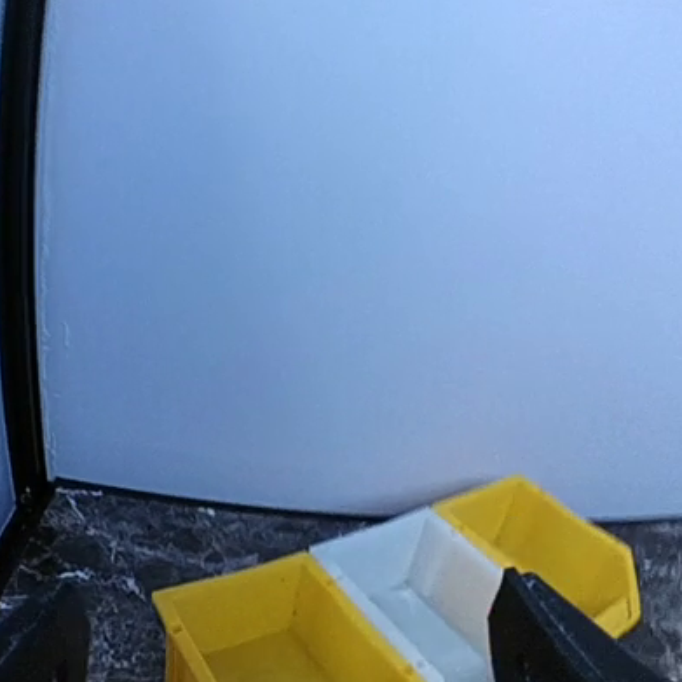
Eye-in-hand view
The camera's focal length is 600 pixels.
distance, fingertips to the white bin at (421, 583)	43.1 cm
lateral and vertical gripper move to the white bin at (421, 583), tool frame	11.9 cm right, then 32.1 cm down
